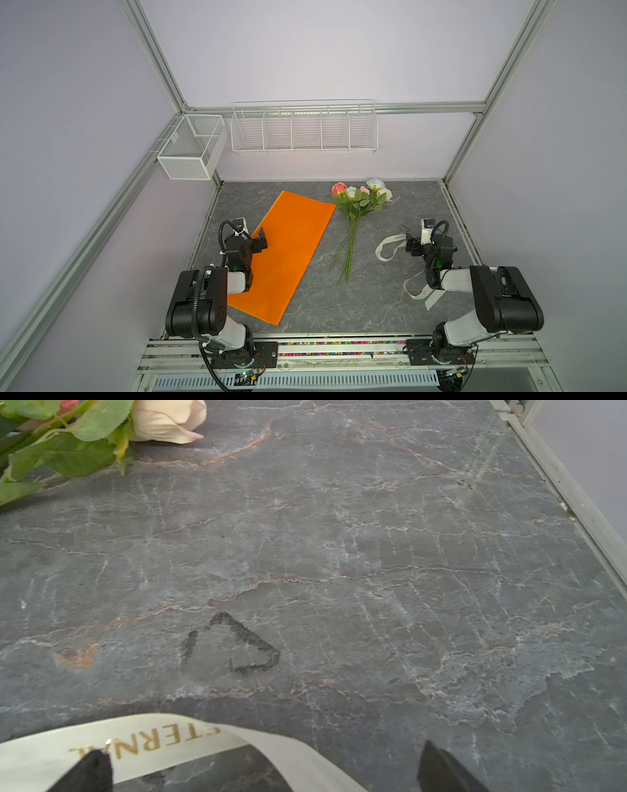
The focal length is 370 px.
What's the range from the camera to point column 314, row 759? In inches, please. Just the number. 6.5
For the cream printed ribbon at column 167, row 739 and point column 602, row 556, which is farther from the camera? point column 602, row 556
How much distance separates the camera from the black scribble at column 234, row 643? In inches, please. Just the number. 7.4
